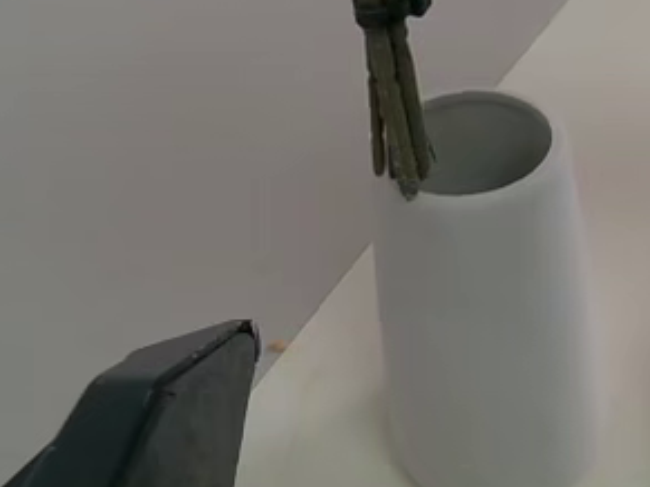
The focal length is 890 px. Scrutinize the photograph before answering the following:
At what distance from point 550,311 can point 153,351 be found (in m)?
0.181

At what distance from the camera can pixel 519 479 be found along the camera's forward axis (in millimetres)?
286

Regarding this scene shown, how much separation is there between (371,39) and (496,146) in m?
0.067

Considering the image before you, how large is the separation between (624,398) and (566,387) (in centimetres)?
7.3

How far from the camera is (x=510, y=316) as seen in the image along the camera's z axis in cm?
24.4

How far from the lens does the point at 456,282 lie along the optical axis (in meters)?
0.235

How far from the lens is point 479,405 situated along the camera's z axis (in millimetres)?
264

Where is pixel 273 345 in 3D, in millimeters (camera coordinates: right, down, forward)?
(-21, 44, 389)

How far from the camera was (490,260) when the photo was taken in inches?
9.06

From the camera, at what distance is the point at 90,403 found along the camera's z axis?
0.078 metres

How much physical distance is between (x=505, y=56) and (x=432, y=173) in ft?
0.962

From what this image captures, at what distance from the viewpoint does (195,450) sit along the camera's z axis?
0.274ft

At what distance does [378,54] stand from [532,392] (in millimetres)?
120

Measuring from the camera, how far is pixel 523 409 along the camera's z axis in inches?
10.52

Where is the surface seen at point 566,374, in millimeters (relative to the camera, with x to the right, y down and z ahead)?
(76, 41, 270)

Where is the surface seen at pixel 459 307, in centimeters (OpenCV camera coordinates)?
(3.7, 1.7, 24.1)

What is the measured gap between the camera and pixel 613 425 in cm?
32.5
